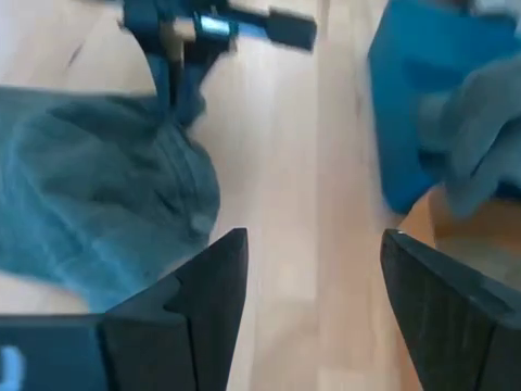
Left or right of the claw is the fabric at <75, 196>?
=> Left.
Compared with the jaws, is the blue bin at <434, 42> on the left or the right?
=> Right.
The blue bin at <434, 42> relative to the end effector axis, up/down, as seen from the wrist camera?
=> 8.0 cm up.
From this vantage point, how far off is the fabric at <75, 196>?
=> 21.8 cm.
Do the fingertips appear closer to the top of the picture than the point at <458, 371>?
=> Yes.
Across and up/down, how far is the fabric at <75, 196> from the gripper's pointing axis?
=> 13.6 cm left and 2.1 cm down.
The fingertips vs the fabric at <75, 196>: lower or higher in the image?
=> Lower.
